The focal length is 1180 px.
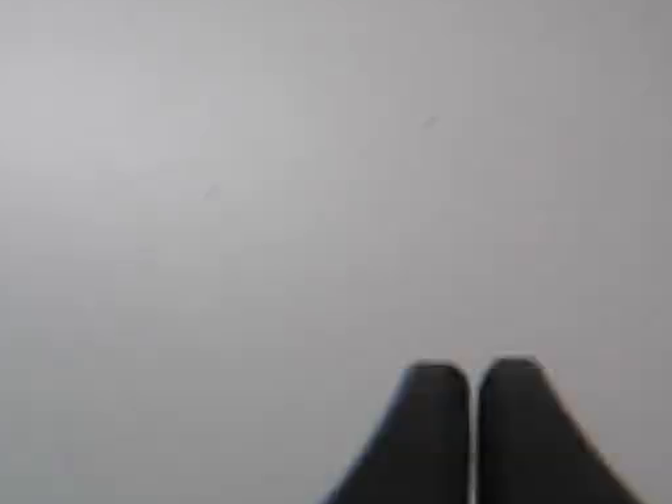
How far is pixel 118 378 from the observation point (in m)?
0.248

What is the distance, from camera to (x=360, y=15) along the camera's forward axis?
249mm

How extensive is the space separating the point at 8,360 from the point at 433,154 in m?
0.095

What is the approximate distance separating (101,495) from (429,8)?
0.120 meters

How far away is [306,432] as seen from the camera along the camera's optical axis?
0.244 meters

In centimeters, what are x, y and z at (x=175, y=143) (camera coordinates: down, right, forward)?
(-2.3, -3.3, 25.0)

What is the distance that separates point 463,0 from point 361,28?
2.3cm

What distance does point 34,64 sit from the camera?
25.3 centimetres

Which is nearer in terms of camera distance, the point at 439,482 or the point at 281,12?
the point at 439,482

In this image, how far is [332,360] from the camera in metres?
0.244

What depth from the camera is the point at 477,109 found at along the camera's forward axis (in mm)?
246

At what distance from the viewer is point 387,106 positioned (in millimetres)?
247

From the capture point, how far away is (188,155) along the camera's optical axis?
249mm

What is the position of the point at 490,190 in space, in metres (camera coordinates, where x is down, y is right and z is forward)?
(-0.013, 0.032, 0.244)

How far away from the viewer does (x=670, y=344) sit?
9.39 inches

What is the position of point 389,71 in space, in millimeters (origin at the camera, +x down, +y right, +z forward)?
(-38, 11, 248)

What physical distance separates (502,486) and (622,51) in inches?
6.78

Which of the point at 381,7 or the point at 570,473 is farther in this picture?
the point at 381,7

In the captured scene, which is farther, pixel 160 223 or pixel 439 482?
pixel 160 223

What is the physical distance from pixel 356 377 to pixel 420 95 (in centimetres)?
6.0

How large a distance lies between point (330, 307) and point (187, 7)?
2.77 inches
